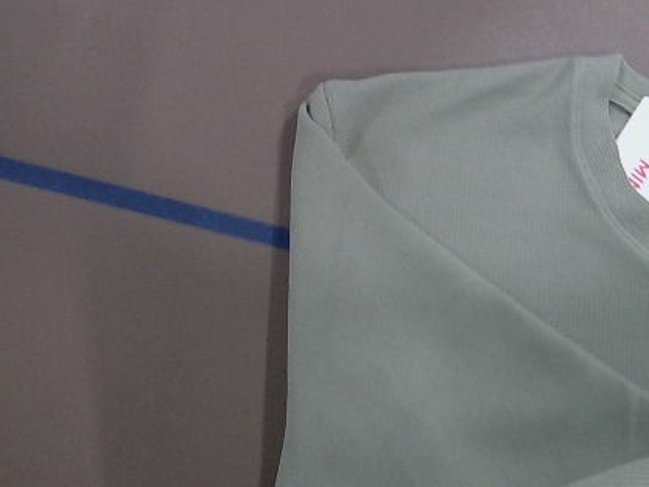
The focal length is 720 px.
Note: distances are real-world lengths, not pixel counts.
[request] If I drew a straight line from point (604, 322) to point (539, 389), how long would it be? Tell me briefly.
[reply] 0.049m or so.
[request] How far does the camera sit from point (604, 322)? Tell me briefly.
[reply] Estimated at 0.361m.
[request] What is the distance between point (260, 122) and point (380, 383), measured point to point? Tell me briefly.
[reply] About 0.135m.
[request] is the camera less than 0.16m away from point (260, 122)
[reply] No
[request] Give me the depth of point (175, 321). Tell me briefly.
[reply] The depth is 0.324m.
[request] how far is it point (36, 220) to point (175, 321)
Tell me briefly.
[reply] Straight line: 0.076m.
